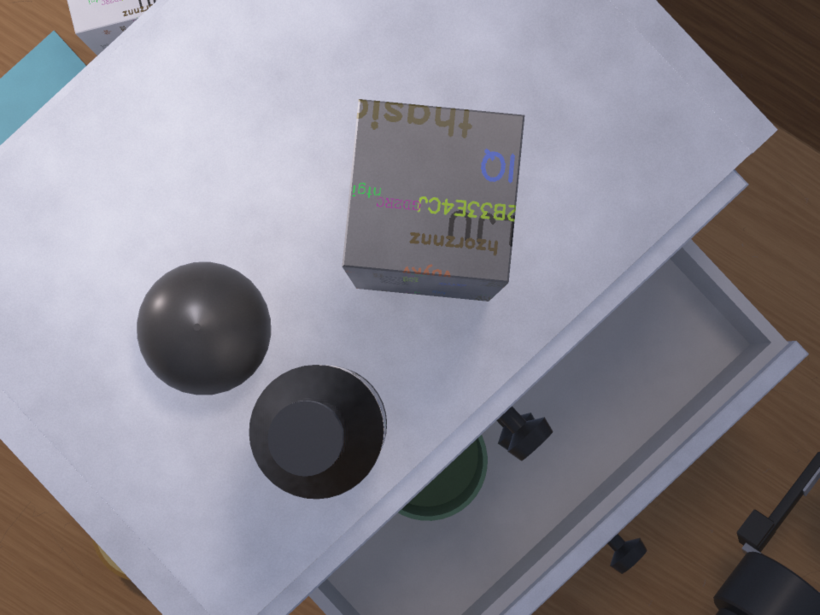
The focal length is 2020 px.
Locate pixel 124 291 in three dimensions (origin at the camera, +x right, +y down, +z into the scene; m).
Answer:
(-0.147, -0.008, 1.043)

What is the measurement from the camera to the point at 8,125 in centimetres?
169.9

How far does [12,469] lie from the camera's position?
169.2 centimetres

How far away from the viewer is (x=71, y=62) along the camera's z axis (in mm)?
1701

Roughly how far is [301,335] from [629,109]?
0.205m

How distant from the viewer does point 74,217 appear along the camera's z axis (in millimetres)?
1045

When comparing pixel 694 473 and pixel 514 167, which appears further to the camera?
pixel 694 473

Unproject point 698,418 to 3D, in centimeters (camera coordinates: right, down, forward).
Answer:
(19.0, 7.3, 133.4)

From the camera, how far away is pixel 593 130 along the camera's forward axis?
1046 mm

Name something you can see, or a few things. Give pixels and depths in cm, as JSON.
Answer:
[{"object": "bottle", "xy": [318, 430], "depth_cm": 81.0}, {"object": "ball", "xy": [203, 328], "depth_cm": 97.6}]

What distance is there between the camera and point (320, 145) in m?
1.046

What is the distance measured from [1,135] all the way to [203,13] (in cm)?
69.2

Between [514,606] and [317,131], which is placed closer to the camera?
[317,131]

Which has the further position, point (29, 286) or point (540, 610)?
point (540, 610)

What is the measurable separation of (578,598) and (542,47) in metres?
0.747

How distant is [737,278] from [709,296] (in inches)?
11.73

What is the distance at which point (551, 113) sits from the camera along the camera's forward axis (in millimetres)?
1046

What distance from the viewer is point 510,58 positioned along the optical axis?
3.435 feet
